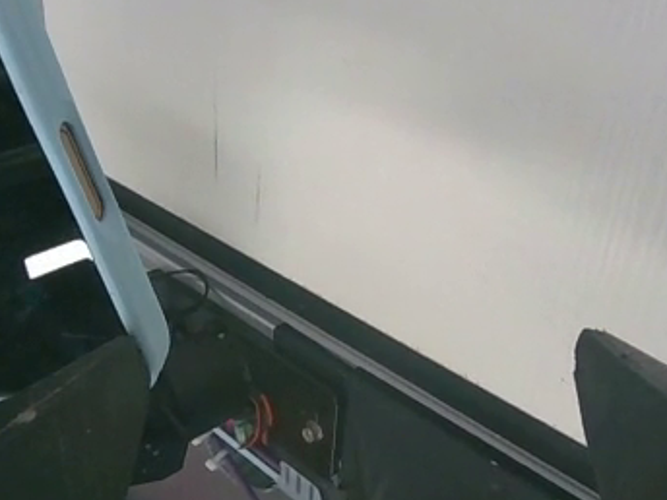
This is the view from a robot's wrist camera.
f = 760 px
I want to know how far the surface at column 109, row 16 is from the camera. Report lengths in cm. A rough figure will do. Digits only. 51
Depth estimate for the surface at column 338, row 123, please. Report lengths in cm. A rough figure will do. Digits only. 39
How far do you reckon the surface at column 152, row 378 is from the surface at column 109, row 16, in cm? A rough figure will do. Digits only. 41
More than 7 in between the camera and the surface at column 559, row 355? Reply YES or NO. YES
